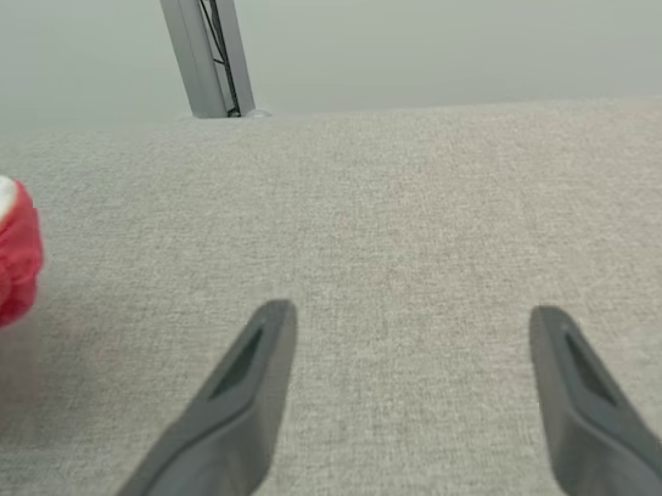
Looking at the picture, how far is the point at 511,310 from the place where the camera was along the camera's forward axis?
0.202 meters

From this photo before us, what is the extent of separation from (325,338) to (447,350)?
4.1 cm

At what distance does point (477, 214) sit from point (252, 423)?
19.4 centimetres

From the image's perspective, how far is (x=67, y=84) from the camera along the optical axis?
68.1 cm

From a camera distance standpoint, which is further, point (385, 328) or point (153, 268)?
point (153, 268)

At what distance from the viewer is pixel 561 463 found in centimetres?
8.1

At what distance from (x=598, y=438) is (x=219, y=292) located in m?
0.173

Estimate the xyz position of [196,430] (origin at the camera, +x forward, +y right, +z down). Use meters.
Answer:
(0.078, -0.017, 0.024)

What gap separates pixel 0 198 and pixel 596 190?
22.8cm

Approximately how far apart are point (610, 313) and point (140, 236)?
0.192 m

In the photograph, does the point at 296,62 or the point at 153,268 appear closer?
the point at 153,268

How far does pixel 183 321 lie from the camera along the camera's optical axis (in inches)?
8.54

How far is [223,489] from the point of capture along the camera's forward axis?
0.244 feet

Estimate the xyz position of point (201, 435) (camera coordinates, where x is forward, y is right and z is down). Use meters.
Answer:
(0.077, -0.016, 0.024)

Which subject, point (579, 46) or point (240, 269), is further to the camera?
point (579, 46)

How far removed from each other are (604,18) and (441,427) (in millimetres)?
581

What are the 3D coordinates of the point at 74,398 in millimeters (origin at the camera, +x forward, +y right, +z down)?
(194, -79, 47)

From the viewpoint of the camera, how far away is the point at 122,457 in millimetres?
174

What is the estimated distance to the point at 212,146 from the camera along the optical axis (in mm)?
352

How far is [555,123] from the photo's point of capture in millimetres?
337

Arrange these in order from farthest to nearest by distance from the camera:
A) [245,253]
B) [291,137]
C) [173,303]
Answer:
[291,137]
[245,253]
[173,303]

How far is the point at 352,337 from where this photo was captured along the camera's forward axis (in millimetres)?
200

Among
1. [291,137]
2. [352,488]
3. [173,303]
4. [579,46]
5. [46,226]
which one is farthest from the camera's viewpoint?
[579,46]
